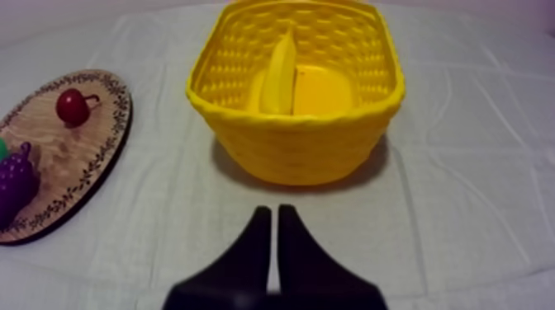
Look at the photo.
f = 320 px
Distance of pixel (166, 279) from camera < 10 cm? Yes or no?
no
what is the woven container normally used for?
it's normally used for holding or carrying things like fruit.
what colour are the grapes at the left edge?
purple
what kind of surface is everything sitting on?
a table with a white cloth
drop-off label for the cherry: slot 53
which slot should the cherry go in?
slot 53
